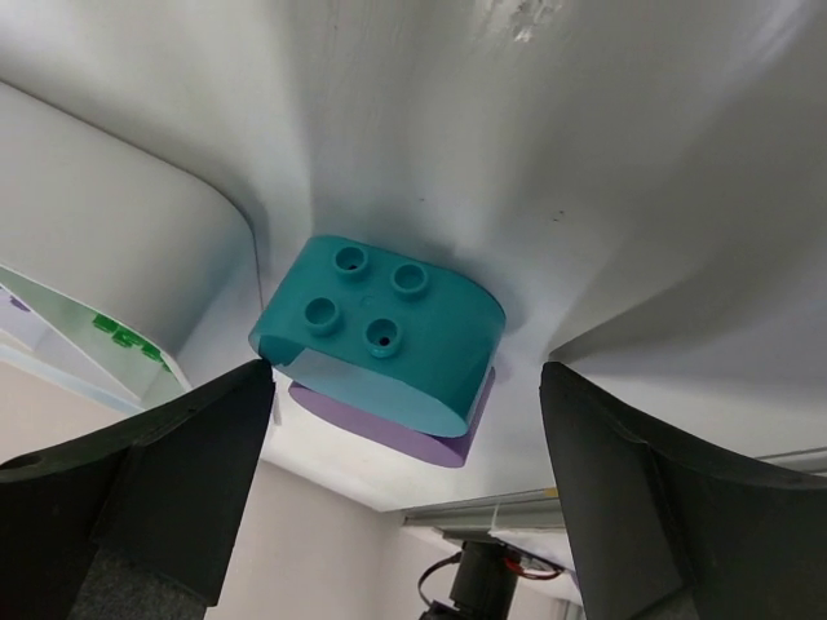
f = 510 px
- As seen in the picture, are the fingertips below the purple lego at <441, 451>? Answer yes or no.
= no
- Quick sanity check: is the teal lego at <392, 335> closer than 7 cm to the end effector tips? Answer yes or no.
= yes
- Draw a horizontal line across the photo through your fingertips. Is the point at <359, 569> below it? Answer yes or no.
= yes
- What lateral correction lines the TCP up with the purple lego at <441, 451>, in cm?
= 1.1 right
